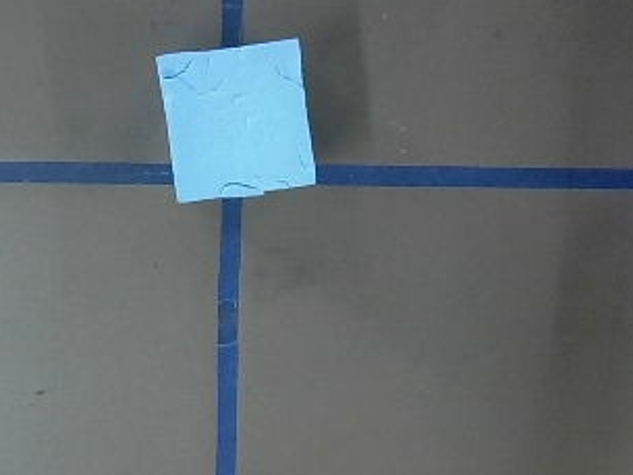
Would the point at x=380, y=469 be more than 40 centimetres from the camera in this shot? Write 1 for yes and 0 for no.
1
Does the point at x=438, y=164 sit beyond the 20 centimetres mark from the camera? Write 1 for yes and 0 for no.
1
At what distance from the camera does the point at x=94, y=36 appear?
44.5 centimetres.
